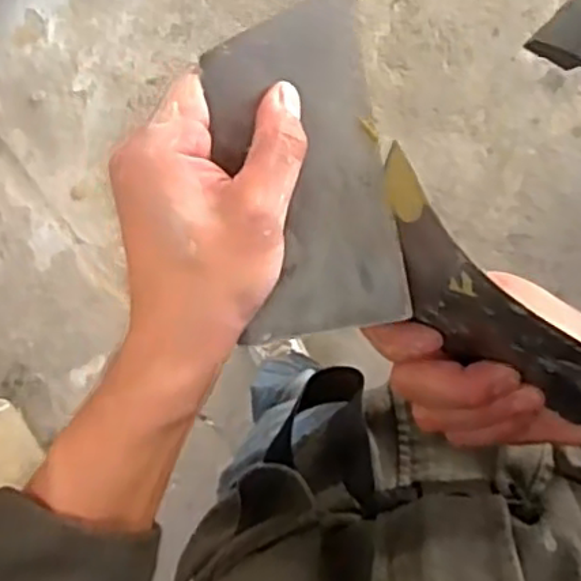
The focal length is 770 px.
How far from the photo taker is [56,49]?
4.792 ft

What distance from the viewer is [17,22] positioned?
1458 mm

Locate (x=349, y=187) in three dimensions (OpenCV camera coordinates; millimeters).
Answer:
(25, -44, 322)

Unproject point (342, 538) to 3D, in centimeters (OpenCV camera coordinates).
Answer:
(2.5, 11.4, 38.6)

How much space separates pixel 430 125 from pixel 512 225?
23.2cm

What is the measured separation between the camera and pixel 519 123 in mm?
1383

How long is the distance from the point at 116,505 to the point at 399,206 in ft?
0.54

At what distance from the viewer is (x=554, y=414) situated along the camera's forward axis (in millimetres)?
360

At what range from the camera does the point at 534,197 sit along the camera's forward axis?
1363 mm

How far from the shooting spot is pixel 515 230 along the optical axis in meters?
1.37

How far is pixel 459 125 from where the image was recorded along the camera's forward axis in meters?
1.37

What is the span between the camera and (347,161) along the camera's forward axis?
12.61 inches

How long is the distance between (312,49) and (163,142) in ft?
0.25

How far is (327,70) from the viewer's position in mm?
314

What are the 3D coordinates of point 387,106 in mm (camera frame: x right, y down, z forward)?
(179, -341, 1382)
